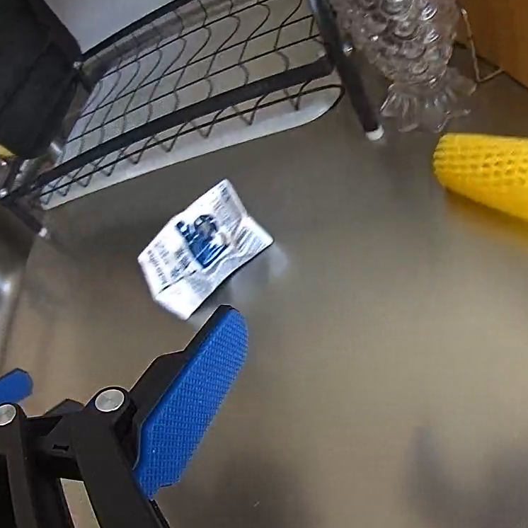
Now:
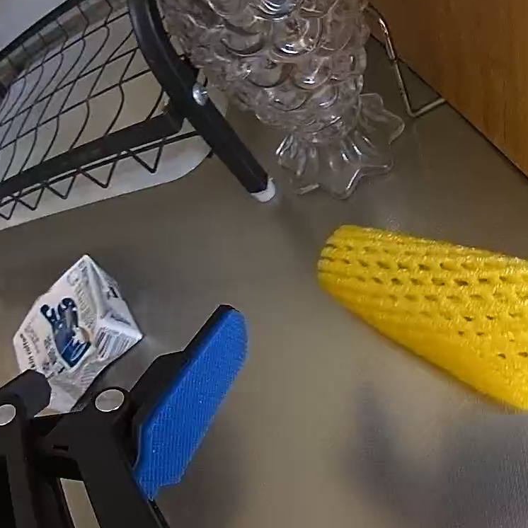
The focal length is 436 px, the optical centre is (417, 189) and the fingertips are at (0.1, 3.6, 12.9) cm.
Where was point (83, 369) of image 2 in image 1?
[219, 265]
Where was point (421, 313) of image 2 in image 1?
[503, 182]
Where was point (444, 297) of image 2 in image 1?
[518, 169]
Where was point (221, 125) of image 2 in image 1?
[356, 76]
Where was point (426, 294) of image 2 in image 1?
[506, 168]
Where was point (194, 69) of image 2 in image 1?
[345, 33]
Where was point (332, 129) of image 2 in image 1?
[428, 85]
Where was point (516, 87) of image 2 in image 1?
out of view
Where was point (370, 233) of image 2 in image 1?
[466, 137]
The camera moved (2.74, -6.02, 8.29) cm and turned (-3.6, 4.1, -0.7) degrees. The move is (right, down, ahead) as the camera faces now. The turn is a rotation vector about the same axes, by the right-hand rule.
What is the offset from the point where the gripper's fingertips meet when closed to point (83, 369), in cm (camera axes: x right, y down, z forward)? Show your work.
In image 1: (219, 265)
Lens distortion: too large to triangulate
Estimated depth ≈ 15.6 cm
Right of the camera ≈ -16.7 cm
Down from the camera ≈ 9.0 cm
From the fingertips = (right, down, depth) − fingertips = (-16.7, 9.0, 15.6) − (0.1, 3.6, 12.9) = (-16.8, 5.4, 2.7) cm
Between the fingers? no
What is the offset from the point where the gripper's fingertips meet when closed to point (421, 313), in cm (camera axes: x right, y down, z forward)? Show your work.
In image 1: (503, 182)
Lens distortion: small
Corrected for the turn = (503, 182) rotated by (3.6, -4.1, 0.7) degrees = (471, 156)
Parallax in y = 156 − 313 = -157 px
Pixels from centre = 156 − 189 = -33 px
Depth = (focal length × move down − pixels from centre × move ahead) / parallax = (436 × (-6.02) − (-33) × 8.29) / (-157) = (-2624.72 − (-273.57)) / (-157) = -2351.15 / (-157) = 15.0 cm
Right of the camera = (x − centre x) × depth / focal length = (421 − 417) × 15.0 / 436 = 0.1 cm
Down from the camera = (y − centre y) × depth / focal length = (313 − 189) × 15.0 / 436 = 4.3 cm
From the fingertips = (right, down, depth) − fingertips = (0.1, 4.3, 15.0) − (0.1, 3.6, 12.9) = (0.0, 0.7, 2.1) cm
Between the fingers? no
